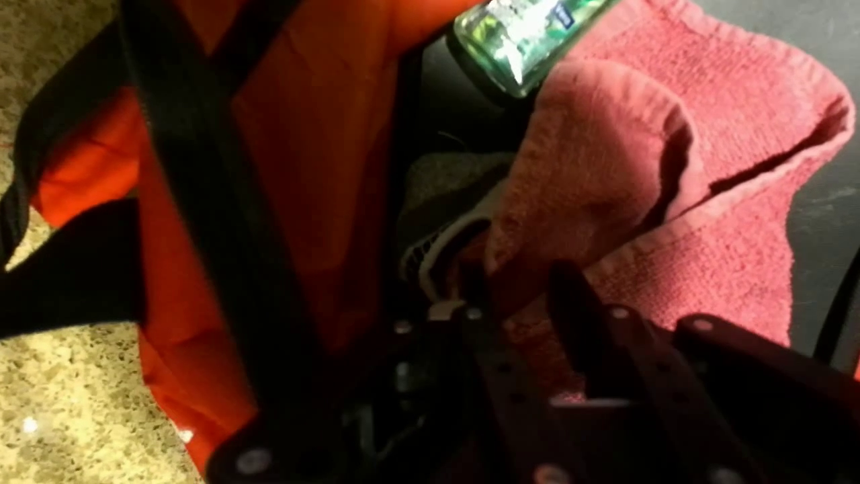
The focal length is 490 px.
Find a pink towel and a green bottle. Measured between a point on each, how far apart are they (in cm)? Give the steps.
Pink towel: pixel (694, 116), depth ≈ 16.8 cm
Green bottle: pixel (518, 34), depth ≈ 18.1 cm
Offset across the image ≈ 6.7 cm
Depth offset = 18.1 - 16.8 = 1.3 cm
Total distance = √(offset across the image² + depth offset²) = √(6.7² + 1.3²) = 6.8 cm
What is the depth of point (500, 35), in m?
0.181
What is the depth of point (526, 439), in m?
0.076
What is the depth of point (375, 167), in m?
0.191
